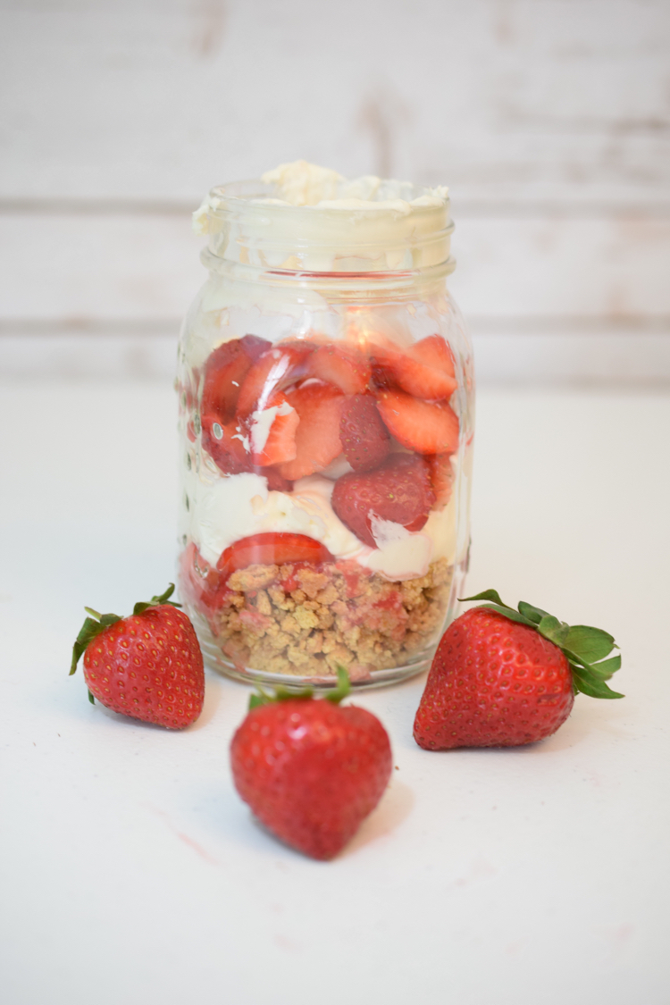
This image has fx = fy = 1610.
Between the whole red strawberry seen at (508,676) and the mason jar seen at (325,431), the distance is 0.077 m.
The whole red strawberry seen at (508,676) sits 0.388 m from the camera.
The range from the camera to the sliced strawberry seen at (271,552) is 0.415 m.
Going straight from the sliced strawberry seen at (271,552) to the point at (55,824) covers 0.088 m.
